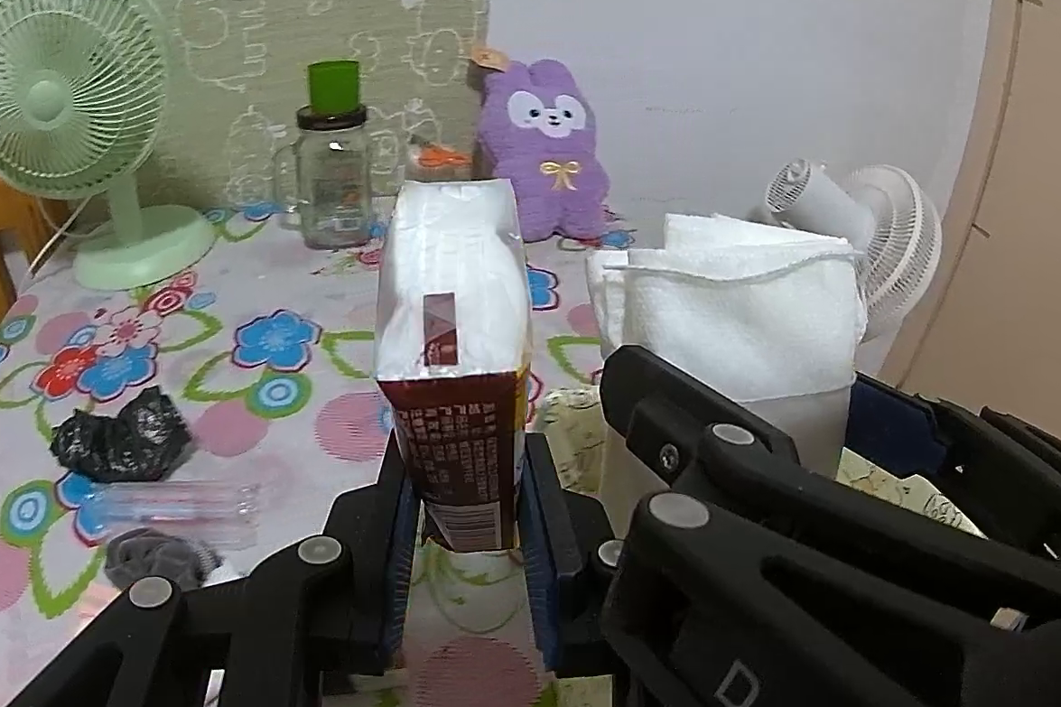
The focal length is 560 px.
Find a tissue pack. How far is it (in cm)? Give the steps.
Position in the image: (453, 300)
Edges: (375, 365), (528, 365)
Size in the image = 528 - 375 = 153 px
Real size ≈ 2.2 cm
Distance = focal length × real size / size in the image = 560 × 2.2 / 153 = 8.1 cm
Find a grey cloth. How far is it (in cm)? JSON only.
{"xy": [142, 553], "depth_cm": 20.8}
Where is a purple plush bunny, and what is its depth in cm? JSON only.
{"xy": [538, 125], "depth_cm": 57.9}
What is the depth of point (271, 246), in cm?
57.0
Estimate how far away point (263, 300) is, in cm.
48.1
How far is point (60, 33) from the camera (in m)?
0.32
